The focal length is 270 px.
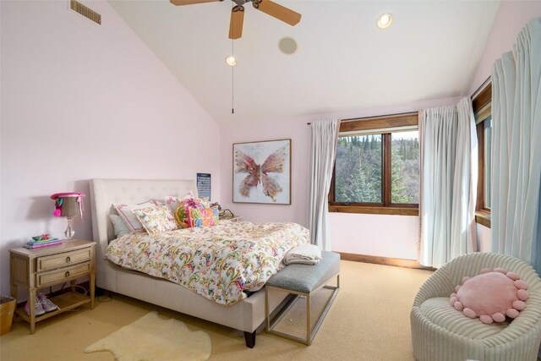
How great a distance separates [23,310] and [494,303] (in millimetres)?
3554

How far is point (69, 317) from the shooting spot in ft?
8.00

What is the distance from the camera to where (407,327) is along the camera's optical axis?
2262 mm

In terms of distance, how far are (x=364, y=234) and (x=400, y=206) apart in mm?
664

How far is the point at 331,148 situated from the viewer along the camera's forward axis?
4113 millimetres

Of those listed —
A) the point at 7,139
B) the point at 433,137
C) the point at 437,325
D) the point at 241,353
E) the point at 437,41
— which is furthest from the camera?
the point at 433,137

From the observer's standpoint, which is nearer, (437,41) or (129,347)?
(129,347)

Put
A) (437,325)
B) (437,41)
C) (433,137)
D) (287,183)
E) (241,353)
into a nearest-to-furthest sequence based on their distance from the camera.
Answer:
1. (437,325)
2. (241,353)
3. (437,41)
4. (433,137)
5. (287,183)

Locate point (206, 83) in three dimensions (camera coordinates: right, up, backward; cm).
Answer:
(-100, 152, -416)

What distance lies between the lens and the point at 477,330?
1.48 metres

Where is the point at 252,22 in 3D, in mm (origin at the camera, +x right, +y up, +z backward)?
(-213, 1851, -3115)

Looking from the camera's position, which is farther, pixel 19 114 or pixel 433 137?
pixel 433 137

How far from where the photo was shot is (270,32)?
10.5 ft

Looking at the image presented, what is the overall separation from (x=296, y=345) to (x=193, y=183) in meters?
2.95

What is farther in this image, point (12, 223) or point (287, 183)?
point (287, 183)

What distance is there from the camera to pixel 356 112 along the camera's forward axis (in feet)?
13.5

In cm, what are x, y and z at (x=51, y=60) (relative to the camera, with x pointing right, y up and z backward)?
(-224, 123, -273)

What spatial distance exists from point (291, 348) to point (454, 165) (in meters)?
3.01

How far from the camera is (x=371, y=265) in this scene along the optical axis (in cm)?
391

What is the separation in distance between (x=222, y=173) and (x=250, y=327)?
11.4 ft

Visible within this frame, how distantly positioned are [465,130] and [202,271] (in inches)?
132

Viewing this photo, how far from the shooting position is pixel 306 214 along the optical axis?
436 cm

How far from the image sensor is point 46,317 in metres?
2.25
